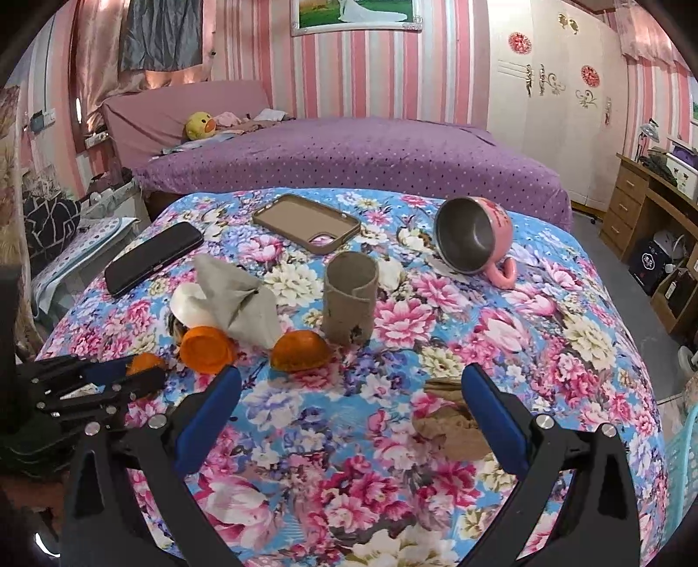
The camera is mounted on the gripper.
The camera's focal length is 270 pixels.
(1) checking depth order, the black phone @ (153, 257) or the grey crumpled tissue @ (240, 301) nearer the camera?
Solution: Looks like the grey crumpled tissue.
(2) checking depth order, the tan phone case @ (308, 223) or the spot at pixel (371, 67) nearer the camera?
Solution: Looks like the tan phone case @ (308, 223).
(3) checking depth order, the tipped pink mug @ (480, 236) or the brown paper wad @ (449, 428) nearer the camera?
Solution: Looks like the brown paper wad.
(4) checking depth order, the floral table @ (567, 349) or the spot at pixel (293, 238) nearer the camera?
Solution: Looks like the floral table @ (567, 349).
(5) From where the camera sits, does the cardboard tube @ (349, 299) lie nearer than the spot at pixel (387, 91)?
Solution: yes
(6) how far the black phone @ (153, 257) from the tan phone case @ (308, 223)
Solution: Close to 21.2 centimeters.
